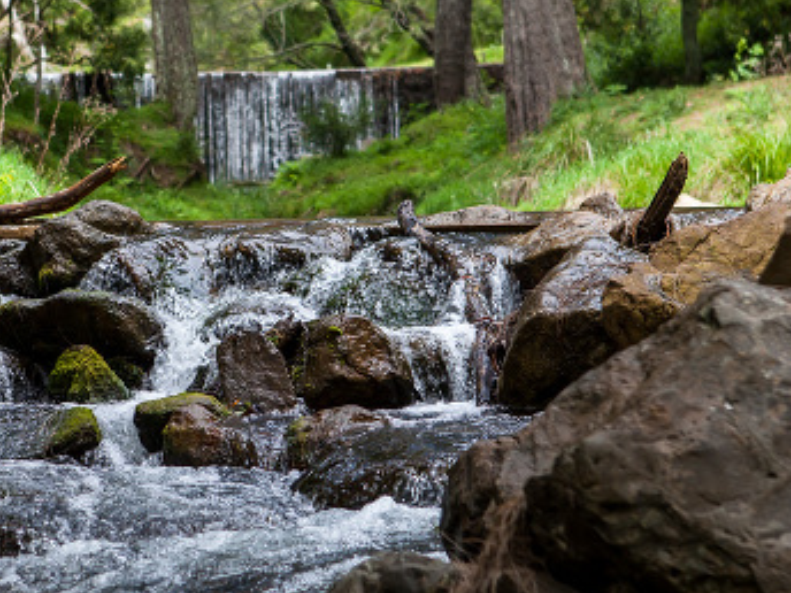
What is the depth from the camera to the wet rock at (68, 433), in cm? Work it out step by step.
Edge pixels: (47, 436), (103, 436)
Actual size across the view ≈ 29.4 cm
Size in the image = 103 − 47 = 56 px
Focal length ≈ 1140 px
Depth = focal length × actual size / size in the image = 1140 × 29.4 / 56 = 598.5 cm
